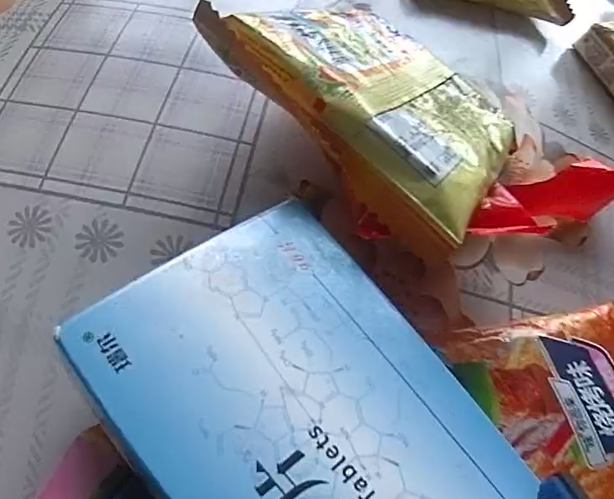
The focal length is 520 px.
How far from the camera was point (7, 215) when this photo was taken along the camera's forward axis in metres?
0.140

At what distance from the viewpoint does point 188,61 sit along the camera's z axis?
7.08 inches

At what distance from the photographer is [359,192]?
0.445 feet

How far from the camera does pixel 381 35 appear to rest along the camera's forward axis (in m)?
0.161

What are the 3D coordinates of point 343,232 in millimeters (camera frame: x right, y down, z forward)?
(11, -5, 163)

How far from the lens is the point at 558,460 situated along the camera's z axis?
12.7cm

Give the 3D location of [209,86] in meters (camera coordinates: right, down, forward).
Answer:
(-0.035, -0.059, 0.176)

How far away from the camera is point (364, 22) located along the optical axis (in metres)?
0.162

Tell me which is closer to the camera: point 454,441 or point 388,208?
point 454,441

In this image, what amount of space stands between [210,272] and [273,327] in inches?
0.70

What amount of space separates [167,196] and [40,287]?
4.7cm

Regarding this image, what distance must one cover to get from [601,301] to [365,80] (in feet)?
0.419

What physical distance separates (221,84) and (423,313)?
0.349 ft

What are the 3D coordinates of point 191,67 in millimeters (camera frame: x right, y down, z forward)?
(-42, -68, 179)

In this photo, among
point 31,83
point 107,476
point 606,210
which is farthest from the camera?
point 606,210

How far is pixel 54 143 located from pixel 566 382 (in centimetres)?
17.9

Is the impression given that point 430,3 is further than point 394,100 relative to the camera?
Yes

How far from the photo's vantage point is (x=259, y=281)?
0.109 metres

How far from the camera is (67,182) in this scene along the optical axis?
149 millimetres

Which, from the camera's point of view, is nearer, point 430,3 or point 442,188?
point 442,188

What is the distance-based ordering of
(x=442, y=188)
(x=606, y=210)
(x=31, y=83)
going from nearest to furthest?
1. (x=442, y=188)
2. (x=31, y=83)
3. (x=606, y=210)

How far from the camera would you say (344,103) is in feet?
0.416

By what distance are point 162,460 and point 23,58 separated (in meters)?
0.162
